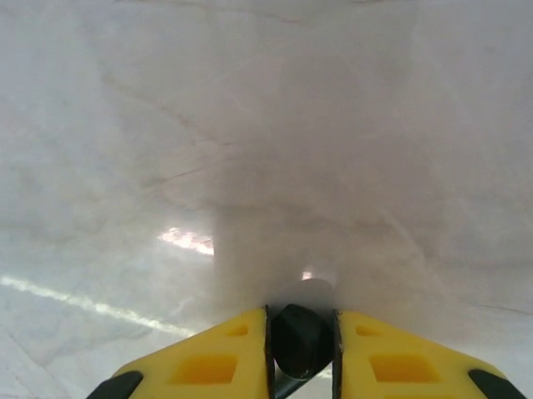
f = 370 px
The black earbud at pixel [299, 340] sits 9 cm from the camera.
